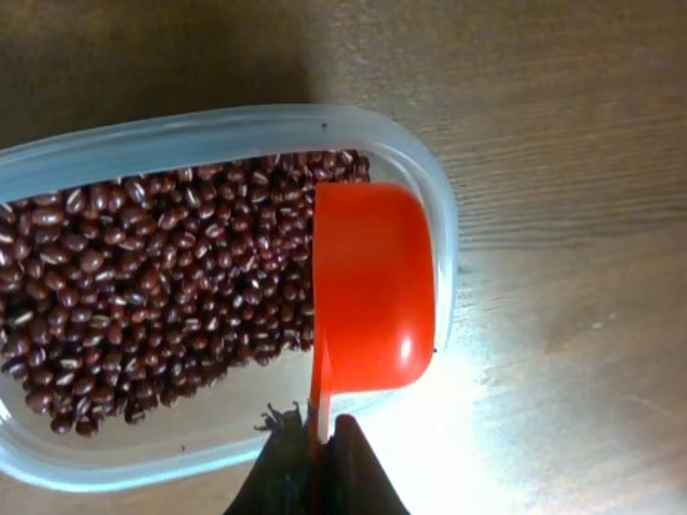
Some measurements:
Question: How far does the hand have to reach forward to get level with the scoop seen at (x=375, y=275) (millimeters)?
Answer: 26 millimeters

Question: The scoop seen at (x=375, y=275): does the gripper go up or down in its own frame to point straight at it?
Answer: Up

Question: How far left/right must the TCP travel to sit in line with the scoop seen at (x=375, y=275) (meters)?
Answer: Right 0.011 meters

